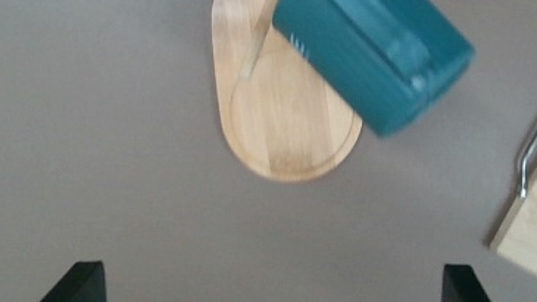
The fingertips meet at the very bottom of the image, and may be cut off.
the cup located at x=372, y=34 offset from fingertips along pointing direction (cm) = 13.1
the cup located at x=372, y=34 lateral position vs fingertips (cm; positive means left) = -4.2
